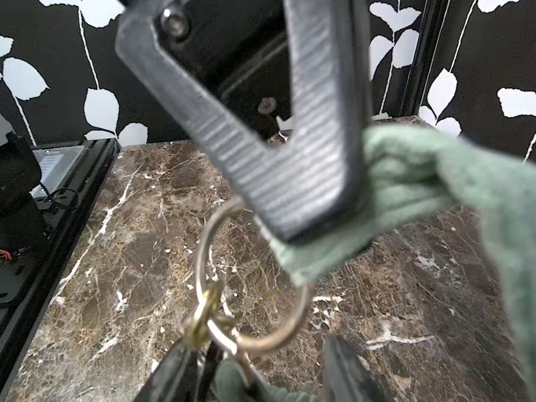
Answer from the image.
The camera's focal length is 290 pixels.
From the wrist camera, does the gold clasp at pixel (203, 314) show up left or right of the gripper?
Left
